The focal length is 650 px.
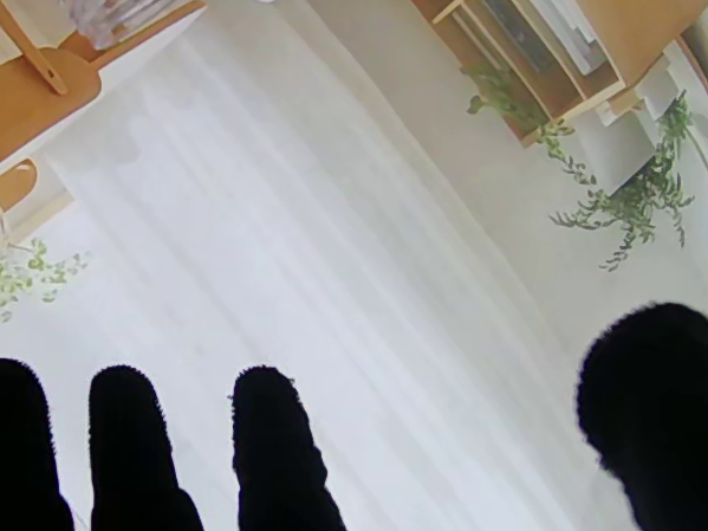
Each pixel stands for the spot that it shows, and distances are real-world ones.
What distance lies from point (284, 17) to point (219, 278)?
197 mm

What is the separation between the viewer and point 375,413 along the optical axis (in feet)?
1.522

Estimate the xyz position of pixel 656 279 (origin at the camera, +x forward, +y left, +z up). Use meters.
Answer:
(0.590, -0.235, -0.013)

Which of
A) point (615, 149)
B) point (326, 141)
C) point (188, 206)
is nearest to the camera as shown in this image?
point (188, 206)

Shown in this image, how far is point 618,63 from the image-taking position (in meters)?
0.574

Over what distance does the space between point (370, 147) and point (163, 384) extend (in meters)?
0.224

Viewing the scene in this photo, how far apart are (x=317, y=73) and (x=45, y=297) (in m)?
0.249

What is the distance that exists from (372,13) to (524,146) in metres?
0.150

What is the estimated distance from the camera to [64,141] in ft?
1.334

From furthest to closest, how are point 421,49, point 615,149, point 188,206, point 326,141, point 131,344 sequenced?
point 615,149, point 421,49, point 326,141, point 188,206, point 131,344

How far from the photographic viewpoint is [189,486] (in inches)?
16.12

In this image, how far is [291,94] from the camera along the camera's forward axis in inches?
18.47

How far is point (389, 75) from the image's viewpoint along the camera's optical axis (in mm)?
497

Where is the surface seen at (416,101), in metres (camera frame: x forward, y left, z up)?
(0.502, -0.042, 0.120)

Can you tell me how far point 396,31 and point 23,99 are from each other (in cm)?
27.4

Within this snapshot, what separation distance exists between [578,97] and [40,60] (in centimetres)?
40.1

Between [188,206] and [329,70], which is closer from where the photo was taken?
[188,206]

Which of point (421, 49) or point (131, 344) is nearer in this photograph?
point (131, 344)

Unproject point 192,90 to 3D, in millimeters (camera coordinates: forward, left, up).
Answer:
(444, 113, 123)

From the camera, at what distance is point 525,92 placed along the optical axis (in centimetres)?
53.3

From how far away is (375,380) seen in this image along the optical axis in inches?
18.37

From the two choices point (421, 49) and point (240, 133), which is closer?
point (240, 133)

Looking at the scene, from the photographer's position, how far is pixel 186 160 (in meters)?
0.436
